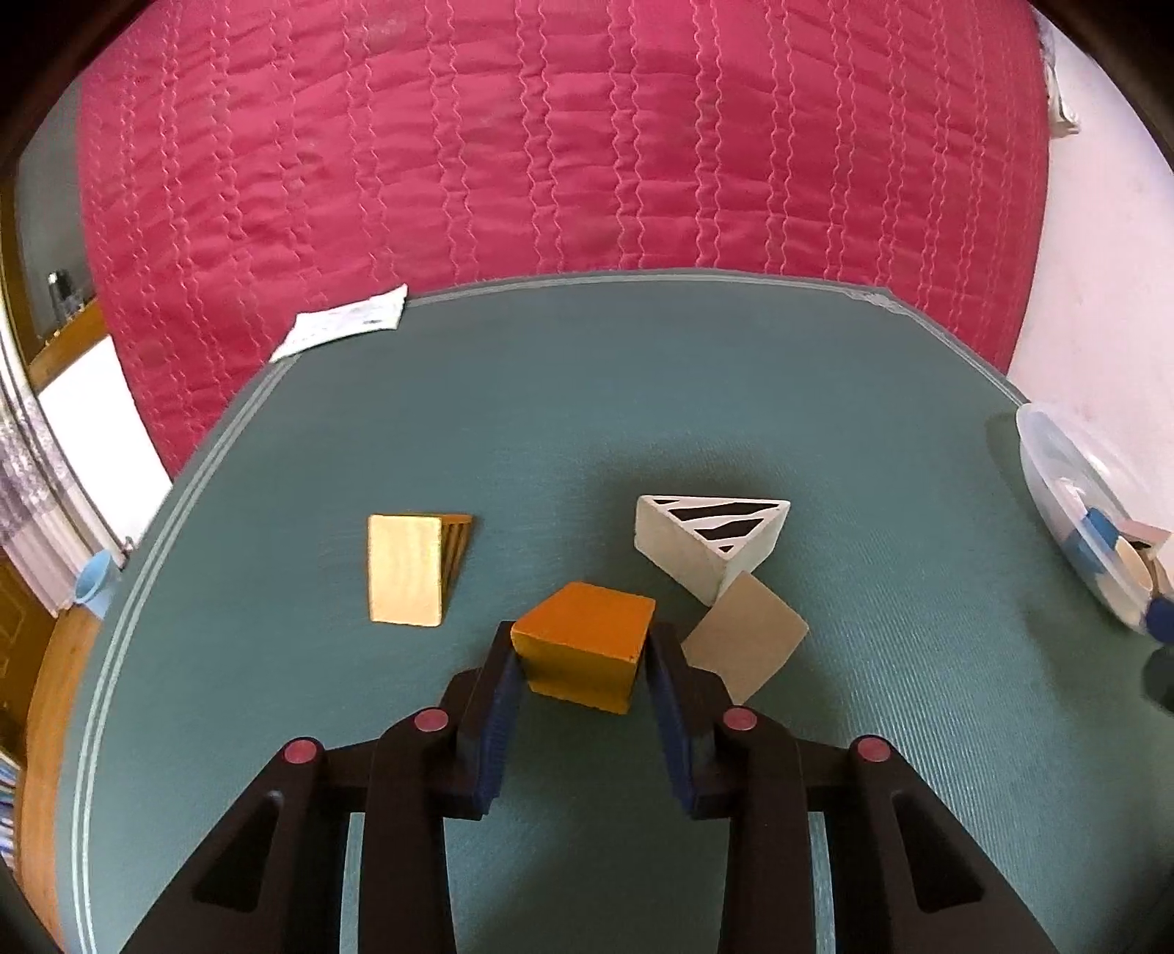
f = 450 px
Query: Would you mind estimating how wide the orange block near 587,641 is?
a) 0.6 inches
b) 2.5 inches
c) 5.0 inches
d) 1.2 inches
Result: d
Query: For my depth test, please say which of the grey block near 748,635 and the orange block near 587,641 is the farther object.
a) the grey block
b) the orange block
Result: a
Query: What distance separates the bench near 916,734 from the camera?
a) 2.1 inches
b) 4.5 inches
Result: b
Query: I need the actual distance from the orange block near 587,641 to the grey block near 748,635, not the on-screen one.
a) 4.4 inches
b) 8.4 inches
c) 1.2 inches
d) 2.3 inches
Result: d
